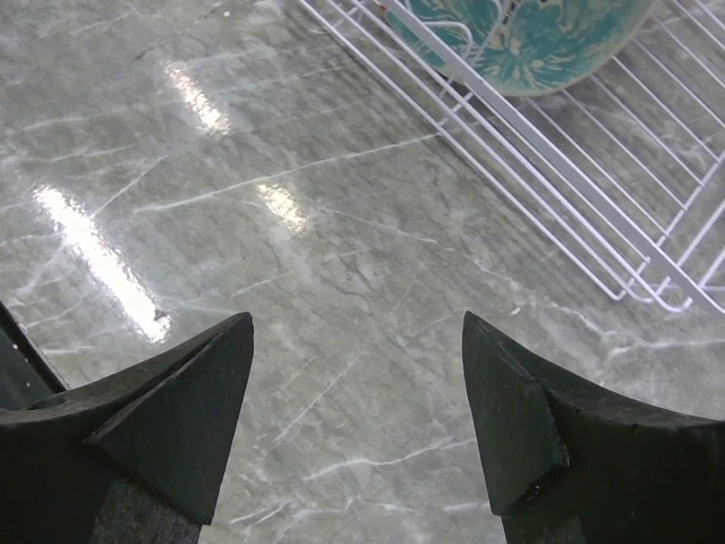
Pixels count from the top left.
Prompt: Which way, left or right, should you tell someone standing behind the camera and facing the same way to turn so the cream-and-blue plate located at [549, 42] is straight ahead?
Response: right

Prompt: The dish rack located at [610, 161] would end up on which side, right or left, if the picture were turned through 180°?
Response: left

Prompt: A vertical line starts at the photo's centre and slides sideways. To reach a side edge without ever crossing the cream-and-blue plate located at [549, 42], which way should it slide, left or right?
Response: left

